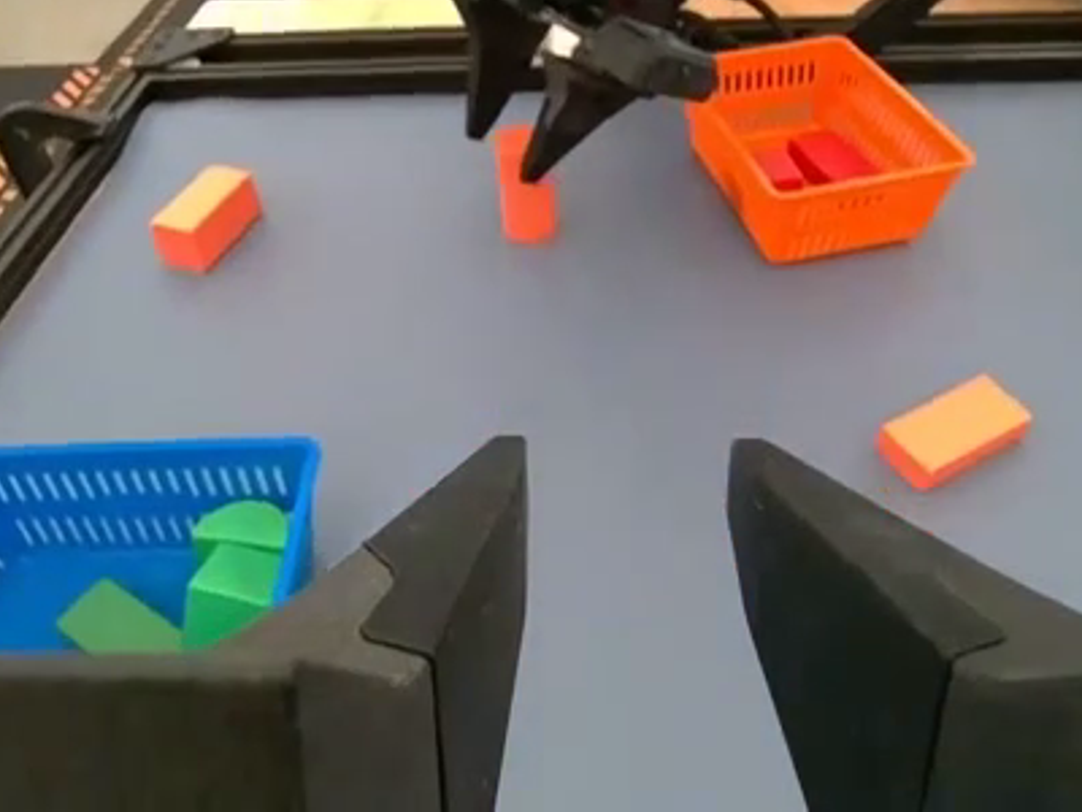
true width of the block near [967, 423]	3 cm
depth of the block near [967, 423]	37 cm
